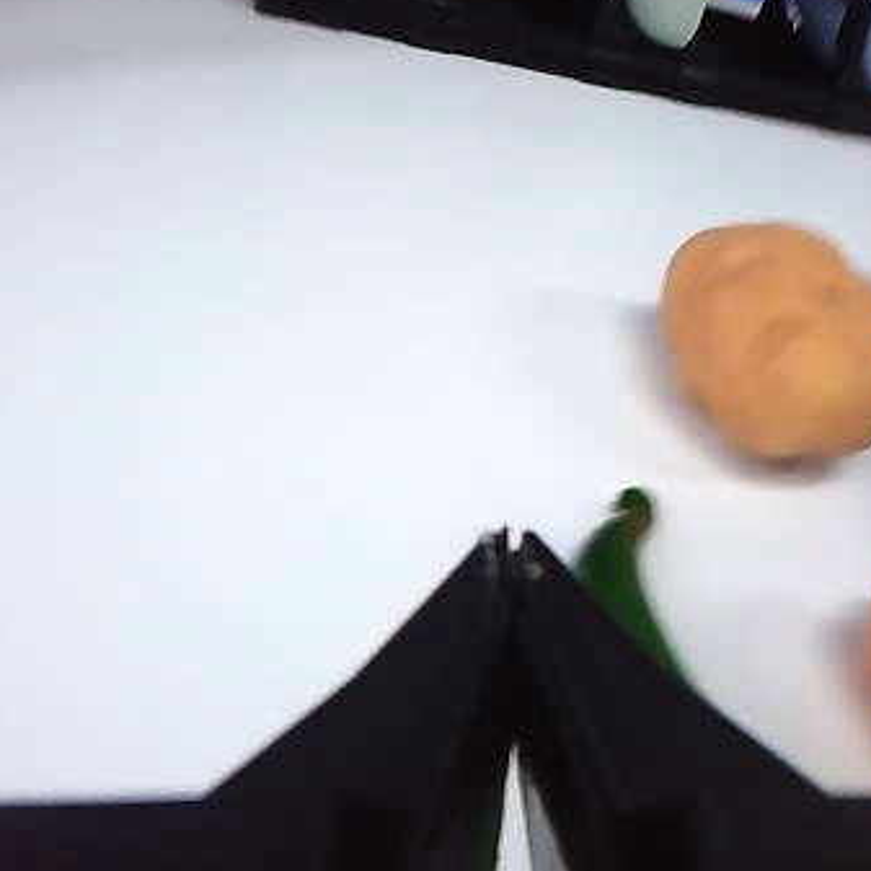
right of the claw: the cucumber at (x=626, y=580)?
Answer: Yes
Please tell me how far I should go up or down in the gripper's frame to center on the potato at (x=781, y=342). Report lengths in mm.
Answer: Down 43 millimetres
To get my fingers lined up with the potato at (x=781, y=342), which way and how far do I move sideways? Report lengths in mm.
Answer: Right 75 millimetres
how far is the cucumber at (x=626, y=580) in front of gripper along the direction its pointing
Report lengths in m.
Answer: 0.128 metres
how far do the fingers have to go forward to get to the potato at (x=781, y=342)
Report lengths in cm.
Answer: 18.7 centimetres
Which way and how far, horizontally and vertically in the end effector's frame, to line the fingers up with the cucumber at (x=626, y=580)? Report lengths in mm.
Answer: Right 28 millimetres, down 82 millimetres
